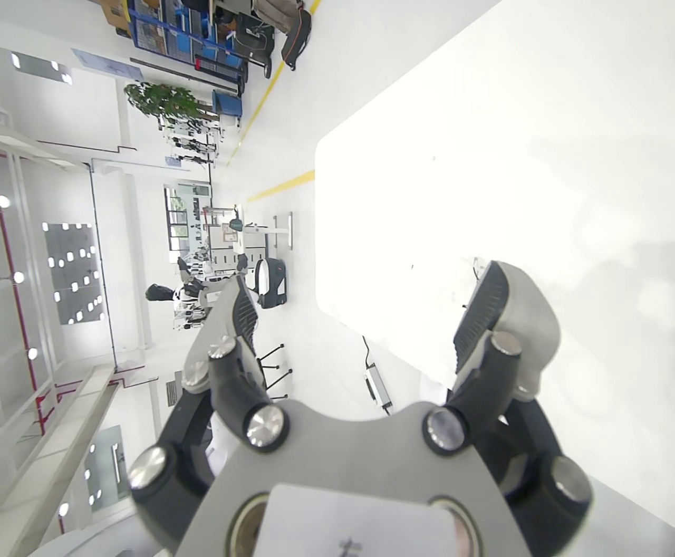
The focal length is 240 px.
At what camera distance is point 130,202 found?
5.833 metres

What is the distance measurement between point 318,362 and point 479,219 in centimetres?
263.2

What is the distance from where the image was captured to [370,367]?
5.755 ft

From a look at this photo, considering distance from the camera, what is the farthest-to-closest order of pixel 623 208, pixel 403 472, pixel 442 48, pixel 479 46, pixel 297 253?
1. pixel 297 253
2. pixel 442 48
3. pixel 479 46
4. pixel 623 208
5. pixel 403 472

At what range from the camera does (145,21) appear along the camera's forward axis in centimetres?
326.3

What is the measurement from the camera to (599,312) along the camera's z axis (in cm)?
25.8

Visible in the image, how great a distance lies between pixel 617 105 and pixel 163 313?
25.778 feet

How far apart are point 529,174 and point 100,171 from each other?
8.440m

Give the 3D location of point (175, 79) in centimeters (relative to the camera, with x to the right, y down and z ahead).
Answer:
(-316.7, -315.4, 408.8)

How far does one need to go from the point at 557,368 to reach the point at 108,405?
27.176 ft

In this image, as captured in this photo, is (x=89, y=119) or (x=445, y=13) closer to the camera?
(x=445, y=13)

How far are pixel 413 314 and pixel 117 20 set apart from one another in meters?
5.619

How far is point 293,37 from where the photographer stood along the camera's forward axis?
93.13 inches

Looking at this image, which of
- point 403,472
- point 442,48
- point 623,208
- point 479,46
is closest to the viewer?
point 403,472

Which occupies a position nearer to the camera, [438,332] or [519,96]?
[519,96]

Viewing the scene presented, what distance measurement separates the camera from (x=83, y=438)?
476.2 centimetres

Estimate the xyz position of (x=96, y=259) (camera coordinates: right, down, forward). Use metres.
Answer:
(-6.424, -0.036, 5.768)

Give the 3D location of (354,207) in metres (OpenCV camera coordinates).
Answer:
(-0.010, -0.144, 0.641)

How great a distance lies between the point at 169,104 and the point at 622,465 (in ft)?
21.208

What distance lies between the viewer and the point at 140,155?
19.002 feet

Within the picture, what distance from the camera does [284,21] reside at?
2341 mm

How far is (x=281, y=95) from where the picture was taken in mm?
3015
